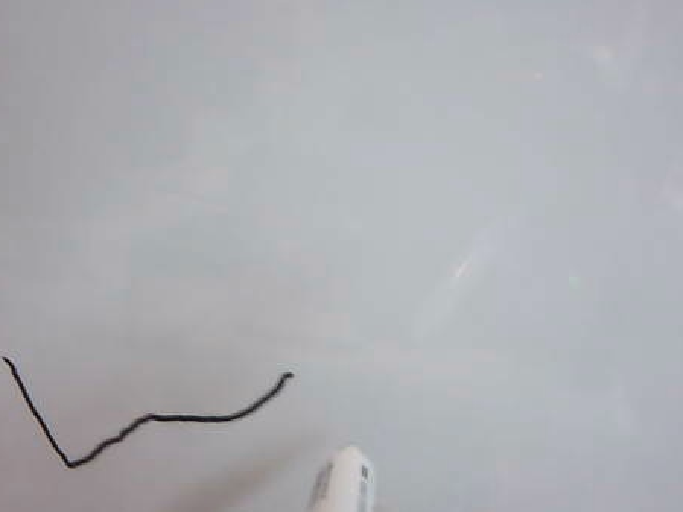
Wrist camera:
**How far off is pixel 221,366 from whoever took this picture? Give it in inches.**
approximately 9.6 inches

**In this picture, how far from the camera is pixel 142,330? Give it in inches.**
approximately 9.8 inches

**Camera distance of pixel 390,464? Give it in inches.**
approximately 9.1 inches

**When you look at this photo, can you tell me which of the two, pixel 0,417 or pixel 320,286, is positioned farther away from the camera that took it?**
pixel 0,417

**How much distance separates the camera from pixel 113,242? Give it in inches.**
approximately 9.7 inches

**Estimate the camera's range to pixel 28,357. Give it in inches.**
approximately 10.6 inches

